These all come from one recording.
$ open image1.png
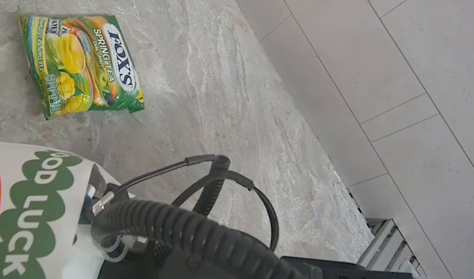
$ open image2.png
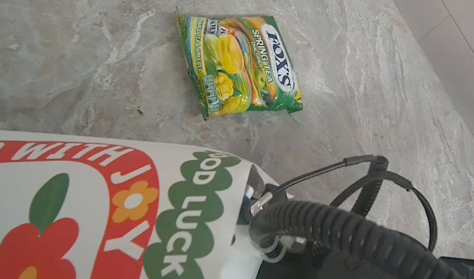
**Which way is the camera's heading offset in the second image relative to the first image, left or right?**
left

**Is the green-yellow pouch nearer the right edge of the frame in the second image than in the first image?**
yes

